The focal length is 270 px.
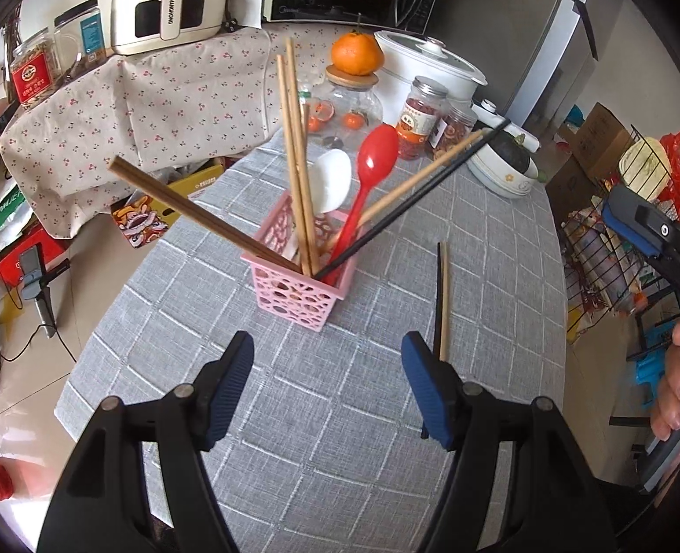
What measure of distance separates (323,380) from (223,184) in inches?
10.98

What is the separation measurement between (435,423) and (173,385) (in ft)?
0.780

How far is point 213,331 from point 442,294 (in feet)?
0.867

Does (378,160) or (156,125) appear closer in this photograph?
(378,160)

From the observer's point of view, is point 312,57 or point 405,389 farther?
point 312,57

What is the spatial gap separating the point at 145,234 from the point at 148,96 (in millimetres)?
313

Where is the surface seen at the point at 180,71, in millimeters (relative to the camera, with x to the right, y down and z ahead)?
(-287, -373, 322)

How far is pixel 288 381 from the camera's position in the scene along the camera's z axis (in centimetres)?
23.8

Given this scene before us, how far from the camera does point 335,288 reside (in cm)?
18.2

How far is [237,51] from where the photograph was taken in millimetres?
355

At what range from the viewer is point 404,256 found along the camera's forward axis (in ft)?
1.098

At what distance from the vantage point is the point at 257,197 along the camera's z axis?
330 millimetres

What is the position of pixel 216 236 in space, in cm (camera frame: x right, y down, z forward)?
(-14.5, -4.6, 29.1)

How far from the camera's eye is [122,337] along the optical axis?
0.212m

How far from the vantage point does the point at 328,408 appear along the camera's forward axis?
0.771 feet

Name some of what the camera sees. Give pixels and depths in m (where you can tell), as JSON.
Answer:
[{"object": "pink perforated basket", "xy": [301, 277], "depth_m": 0.183}, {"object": "red spoon", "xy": [376, 162], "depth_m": 0.169}, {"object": "wire rack", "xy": [603, 255]}, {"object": "white spoon", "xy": [334, 180], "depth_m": 0.192}, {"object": "grey checked tablecloth", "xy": [339, 431], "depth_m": 0.226}]

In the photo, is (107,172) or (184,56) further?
(107,172)

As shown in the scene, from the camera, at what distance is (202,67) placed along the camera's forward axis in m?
0.343
